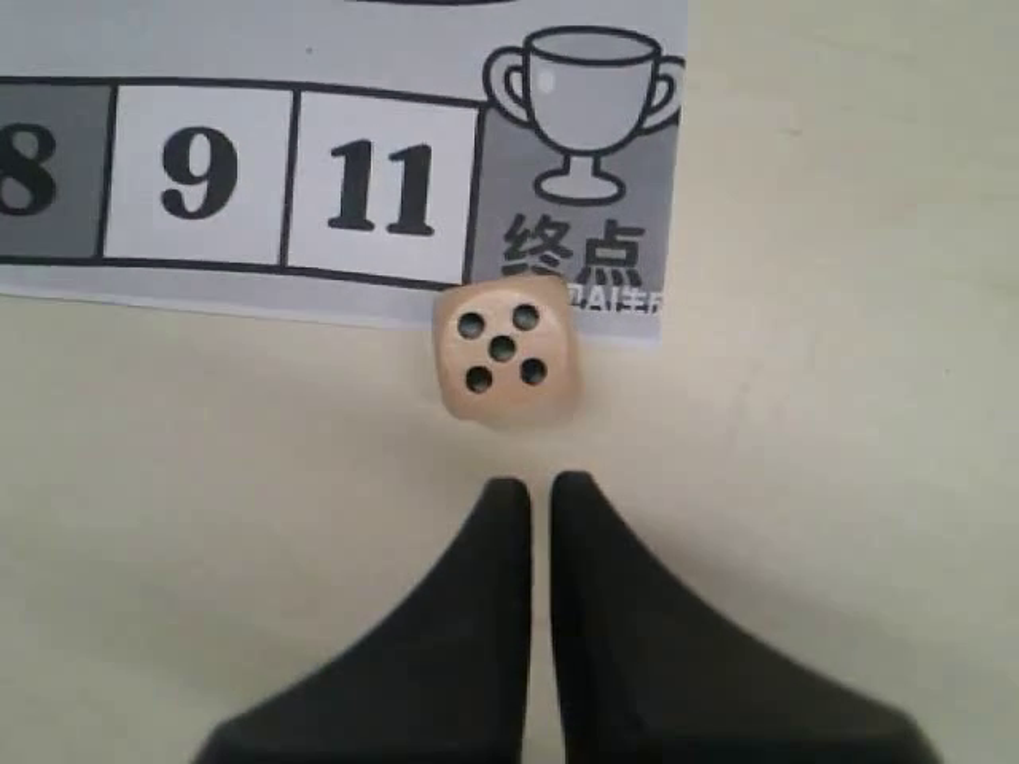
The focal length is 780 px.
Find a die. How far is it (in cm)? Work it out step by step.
Location: (503, 335)
Edges: (435, 359), (577, 343)
Size in the image = √((577 − 435)² + (359 − 343)²) = 143 px
Actual size ≈ 3.0 cm
Distance = focal length × actual size ÷ size in the image = 780 × 3.0 ÷ 143 = 16.4 cm
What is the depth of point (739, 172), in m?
0.190
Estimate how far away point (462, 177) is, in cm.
19.3
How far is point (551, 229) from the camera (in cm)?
19.2
